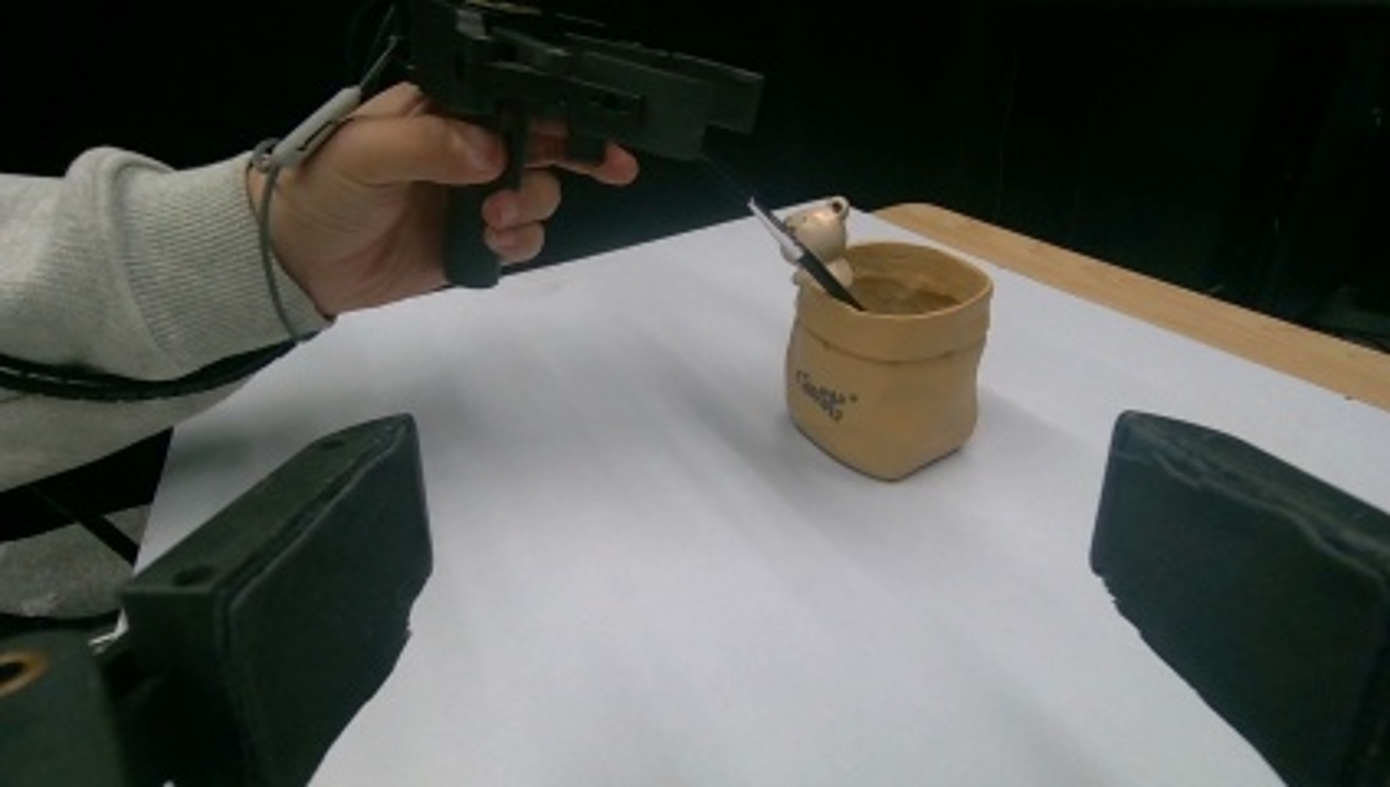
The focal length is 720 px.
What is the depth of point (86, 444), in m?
0.302
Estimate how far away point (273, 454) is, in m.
0.346
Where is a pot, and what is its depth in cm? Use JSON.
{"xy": [886, 385], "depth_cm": 27.3}
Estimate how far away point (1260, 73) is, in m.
1.138
